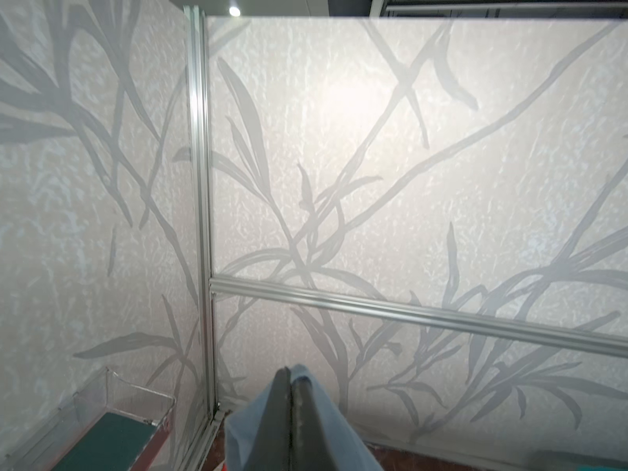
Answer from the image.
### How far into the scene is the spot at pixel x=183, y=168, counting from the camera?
The camera is 54.2 cm from the spot at pixel x=183, y=168.

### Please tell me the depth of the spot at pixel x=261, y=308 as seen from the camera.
Approximately 70.2 cm.

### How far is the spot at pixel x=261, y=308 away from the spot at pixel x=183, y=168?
About 38.1 cm apart.

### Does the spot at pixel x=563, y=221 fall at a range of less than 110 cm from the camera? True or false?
true

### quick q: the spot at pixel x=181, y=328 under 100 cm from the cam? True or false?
true

